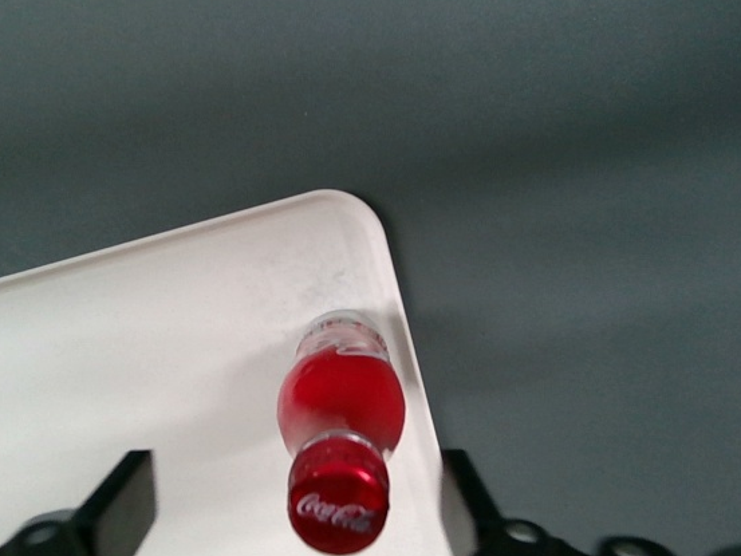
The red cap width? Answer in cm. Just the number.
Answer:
2.7
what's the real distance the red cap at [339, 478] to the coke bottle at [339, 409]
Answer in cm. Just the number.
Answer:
4.7
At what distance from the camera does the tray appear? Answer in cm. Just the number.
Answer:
31.5
